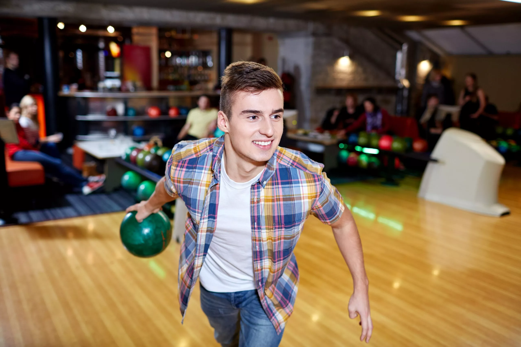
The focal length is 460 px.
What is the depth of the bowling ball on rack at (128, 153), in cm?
543.4
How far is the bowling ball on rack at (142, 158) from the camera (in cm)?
500.0
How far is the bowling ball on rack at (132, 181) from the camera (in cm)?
505.5
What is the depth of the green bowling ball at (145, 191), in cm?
446.9
